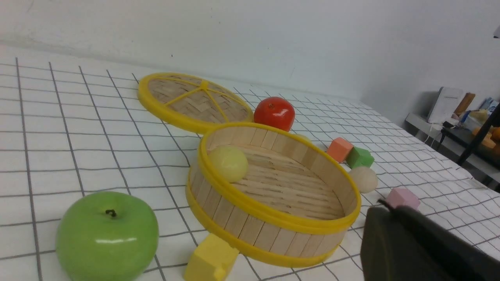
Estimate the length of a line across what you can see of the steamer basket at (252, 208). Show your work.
Physical size: about 20.0 cm
Opposite edges: (199, 146), (341, 241)
Apparent size = sqrt((341 - 199)^2 + (241 - 146)^2) = 171 px
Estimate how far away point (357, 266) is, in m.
0.442
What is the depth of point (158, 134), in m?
0.533
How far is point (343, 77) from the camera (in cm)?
107.6
